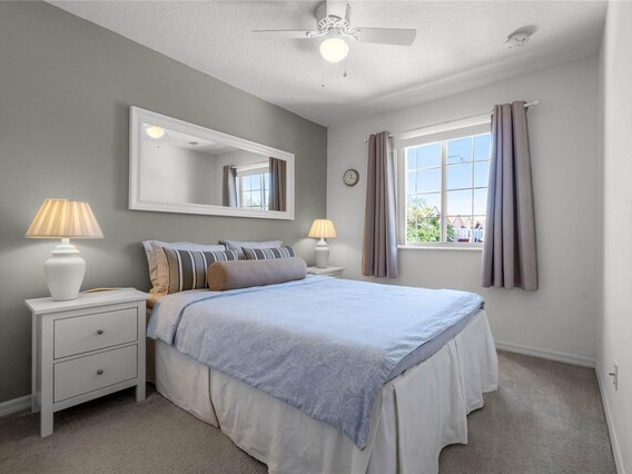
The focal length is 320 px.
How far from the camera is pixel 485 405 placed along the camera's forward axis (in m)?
1.98

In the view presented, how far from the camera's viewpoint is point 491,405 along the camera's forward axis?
197 centimetres

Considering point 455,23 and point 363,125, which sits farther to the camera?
point 363,125

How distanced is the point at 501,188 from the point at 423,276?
4.00 feet

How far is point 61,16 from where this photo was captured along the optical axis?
7.27ft

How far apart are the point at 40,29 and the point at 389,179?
3122 millimetres

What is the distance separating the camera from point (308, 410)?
1251 millimetres

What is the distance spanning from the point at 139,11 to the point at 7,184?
4.62ft

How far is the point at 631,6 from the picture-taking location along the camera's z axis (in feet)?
4.15

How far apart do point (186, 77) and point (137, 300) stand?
78.5 inches

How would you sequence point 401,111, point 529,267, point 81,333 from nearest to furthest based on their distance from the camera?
point 81,333 → point 529,267 → point 401,111

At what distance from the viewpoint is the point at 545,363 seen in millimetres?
2632

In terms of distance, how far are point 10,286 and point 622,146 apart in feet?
11.3

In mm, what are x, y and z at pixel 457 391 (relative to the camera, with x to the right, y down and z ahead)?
(707, 763, 1555)

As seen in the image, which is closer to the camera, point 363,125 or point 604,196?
point 604,196

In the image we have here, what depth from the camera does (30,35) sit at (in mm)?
2094

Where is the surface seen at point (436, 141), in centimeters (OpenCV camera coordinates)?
(135, -106, 349)

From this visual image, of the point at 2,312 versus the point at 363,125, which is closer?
the point at 2,312

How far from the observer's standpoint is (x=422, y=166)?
12.0 ft

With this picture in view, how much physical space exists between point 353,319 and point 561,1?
2.41m

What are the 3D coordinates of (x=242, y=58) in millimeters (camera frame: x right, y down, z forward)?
(-624, -1525, 2750)

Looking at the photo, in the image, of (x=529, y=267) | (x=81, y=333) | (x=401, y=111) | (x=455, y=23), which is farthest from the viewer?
(x=401, y=111)

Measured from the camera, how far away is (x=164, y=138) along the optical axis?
274 cm
